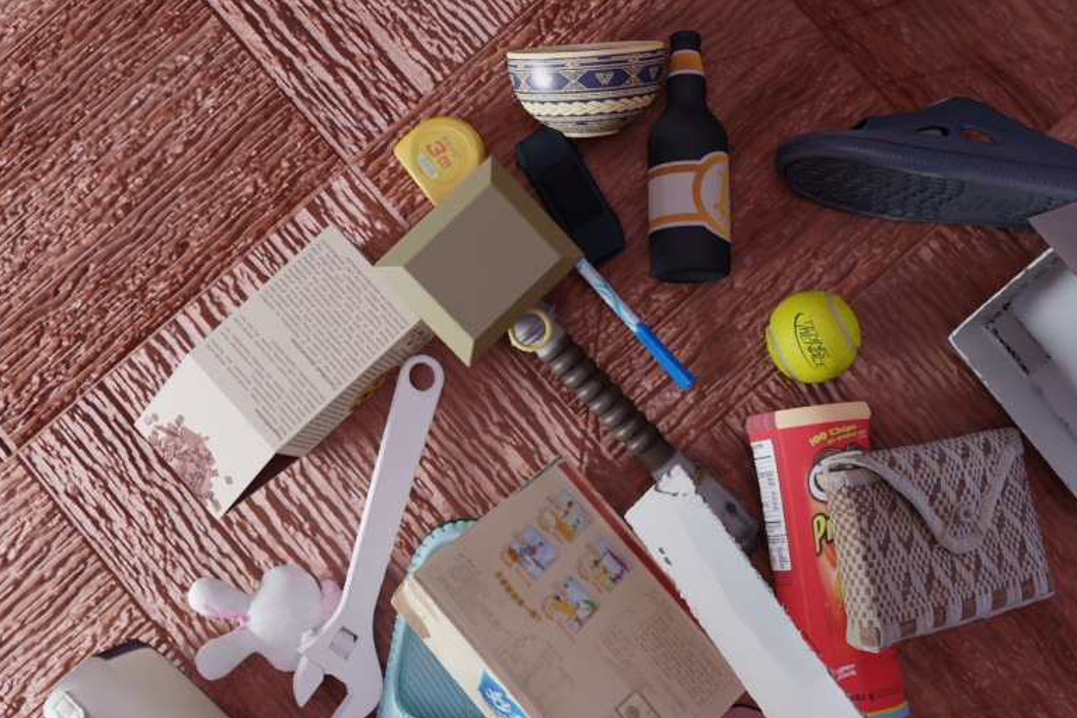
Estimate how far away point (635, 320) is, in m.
0.93
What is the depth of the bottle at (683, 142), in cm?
93.8
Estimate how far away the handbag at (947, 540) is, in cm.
86.2
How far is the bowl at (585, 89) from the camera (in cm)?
92.9
